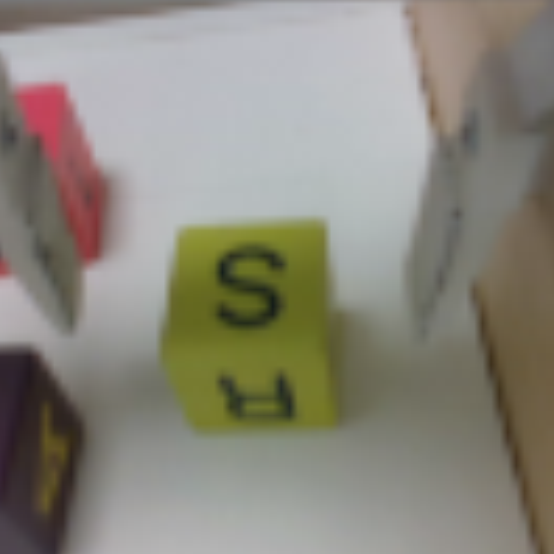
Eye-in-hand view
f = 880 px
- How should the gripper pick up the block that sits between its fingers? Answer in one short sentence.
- Lower the open fingers on either side of it and close them gently on its opposite side faces.
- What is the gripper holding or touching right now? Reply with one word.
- Nothing
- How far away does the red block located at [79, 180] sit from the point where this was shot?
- approx. 222mm
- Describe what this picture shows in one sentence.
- An open gripper is above a white surface with a yellow-green lettered block between its fingers, and a red block and a dark purple block partly in view on the left.
